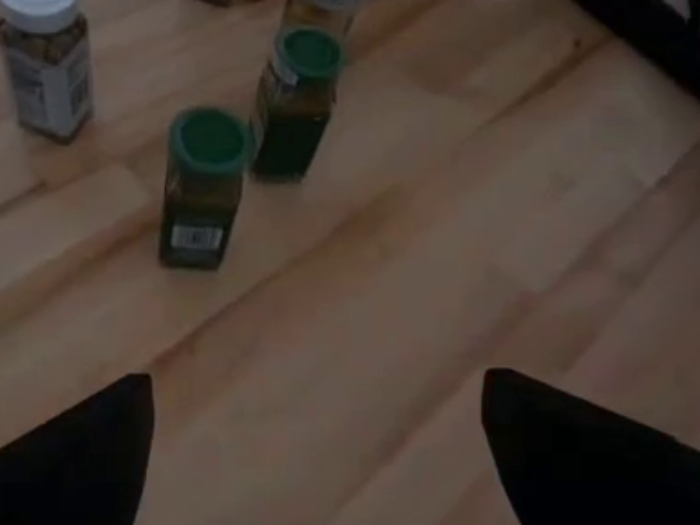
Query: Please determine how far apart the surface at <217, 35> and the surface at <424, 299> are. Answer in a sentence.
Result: The Euclidean distance from the surface at <217, 35> to the surface at <424, 299> measures 28.4 centimetres.
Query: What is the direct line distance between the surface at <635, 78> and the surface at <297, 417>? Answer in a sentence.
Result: The actual distance between the surface at <635, 78> and the surface at <297, 417> is close to 52.8 centimetres.
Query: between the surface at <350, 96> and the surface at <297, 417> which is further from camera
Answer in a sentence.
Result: When the surface at <350, 96> and the surface at <297, 417> are compared by camera distance, the farther is the surface at <350, 96>.
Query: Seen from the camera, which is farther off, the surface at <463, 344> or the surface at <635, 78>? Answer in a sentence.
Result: Ranking the surface at <463, 344> and the surface at <635, 78> by depth, the farther comes out as the surface at <635, 78>.
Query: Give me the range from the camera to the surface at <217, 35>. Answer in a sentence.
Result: By my estimate, the surface at <217, 35> is 50.0 centimetres from the camera.
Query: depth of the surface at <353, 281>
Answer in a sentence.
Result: The surface at <353, 281> has a depth from the camera of 42.1 centimetres.
